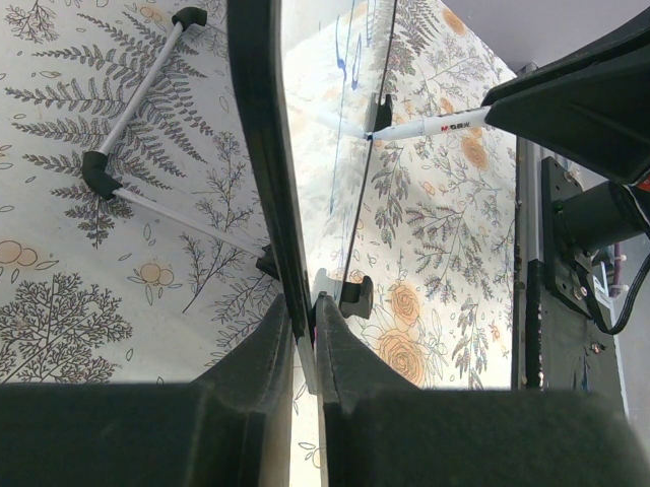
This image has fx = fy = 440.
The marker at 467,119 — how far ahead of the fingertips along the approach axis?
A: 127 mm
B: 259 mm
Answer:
A
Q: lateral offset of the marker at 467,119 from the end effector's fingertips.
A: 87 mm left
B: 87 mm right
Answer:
B
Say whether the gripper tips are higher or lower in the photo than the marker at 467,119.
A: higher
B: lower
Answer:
B
